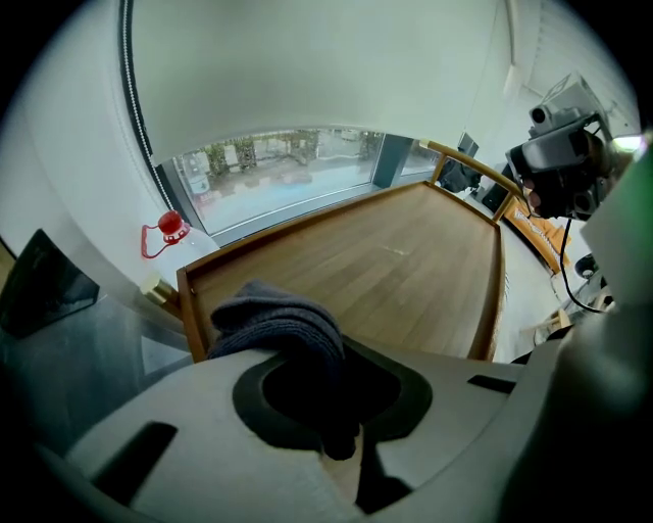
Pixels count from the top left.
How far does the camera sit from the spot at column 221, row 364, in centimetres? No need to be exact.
6 cm.
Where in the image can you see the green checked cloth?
I can't see the green checked cloth here.
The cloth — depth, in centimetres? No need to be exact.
8 cm.
